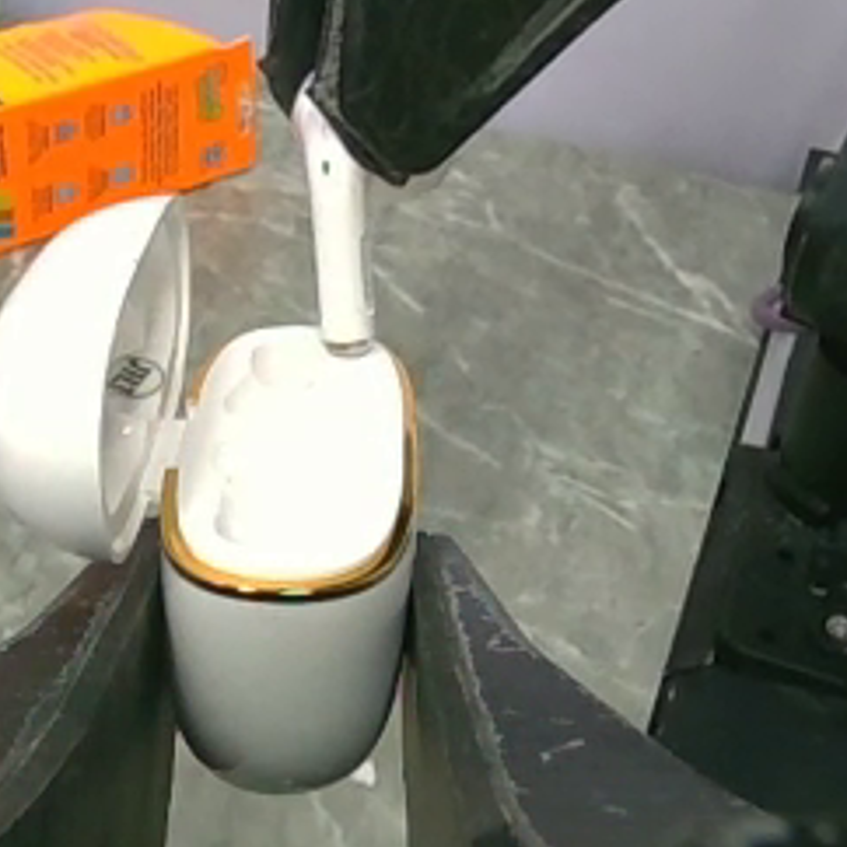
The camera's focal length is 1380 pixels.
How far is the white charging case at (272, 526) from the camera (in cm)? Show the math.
Actual span: about 5.3 cm
Opposite edges: (53, 243), (394, 683)
Apparent span = sqrt((394 - 53)^2 + (683 - 243)^2) = 557 px
Distance = focal length * actual span / apparent span = 1380 * 5.3 / 557 = 13.1 cm
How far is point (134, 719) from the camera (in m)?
0.112
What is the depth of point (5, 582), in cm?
44.5
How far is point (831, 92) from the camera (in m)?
0.707
